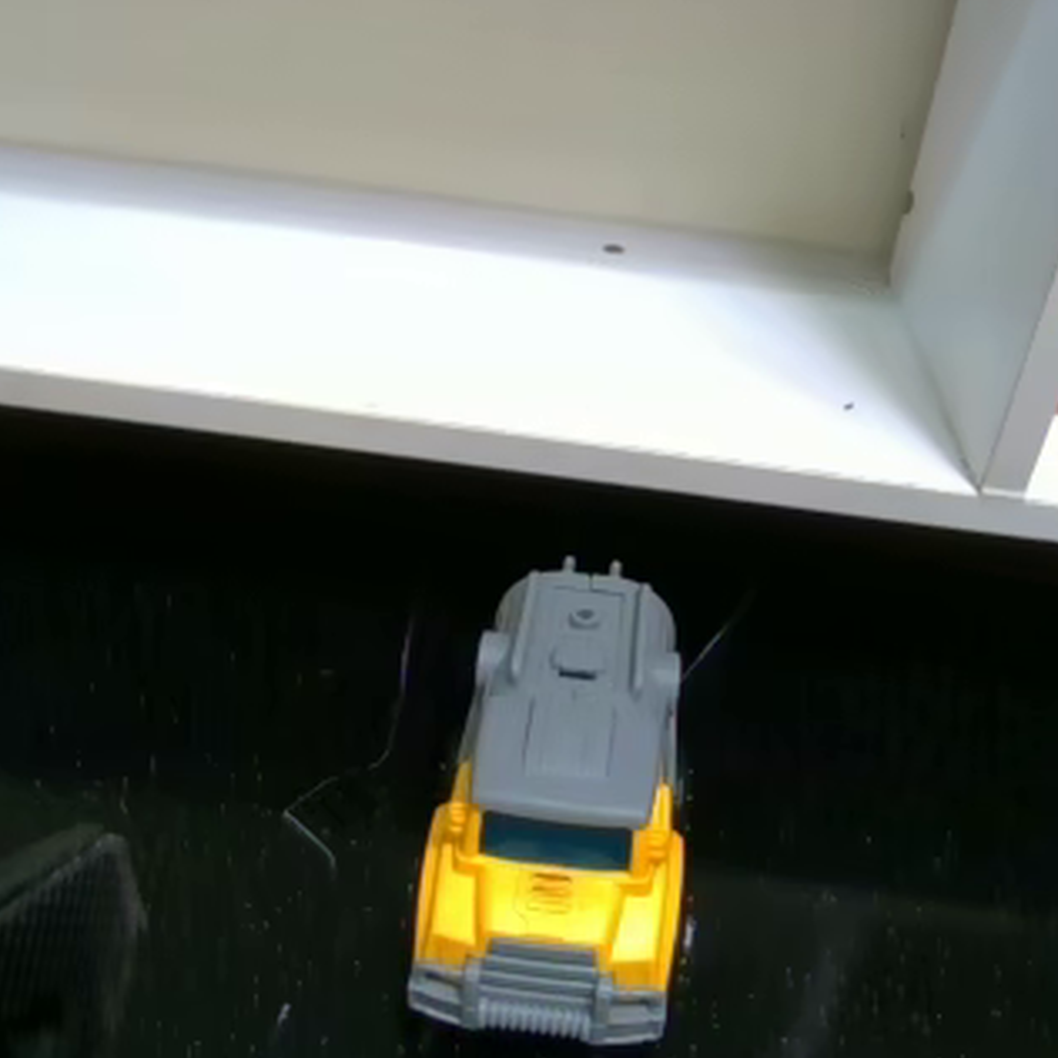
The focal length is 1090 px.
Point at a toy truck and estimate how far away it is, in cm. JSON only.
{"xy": [557, 855], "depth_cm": 23.4}
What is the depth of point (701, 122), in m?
0.43
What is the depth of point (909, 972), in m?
0.28
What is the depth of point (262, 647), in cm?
35.6
